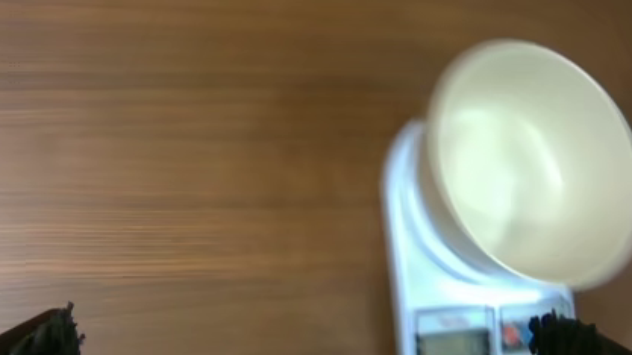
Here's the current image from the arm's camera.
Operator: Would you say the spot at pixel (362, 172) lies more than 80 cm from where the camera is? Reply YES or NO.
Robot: NO
